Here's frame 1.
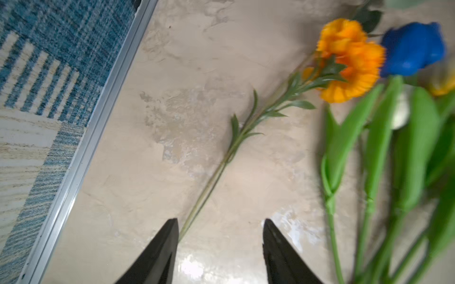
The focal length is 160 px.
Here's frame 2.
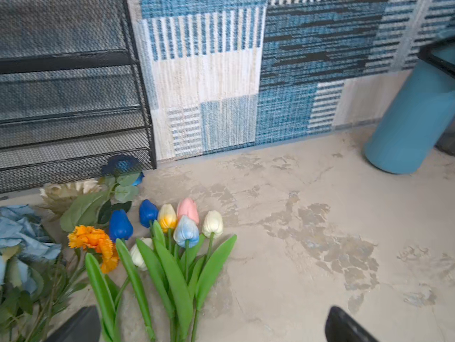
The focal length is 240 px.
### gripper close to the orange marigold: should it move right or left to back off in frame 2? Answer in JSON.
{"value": "right"}

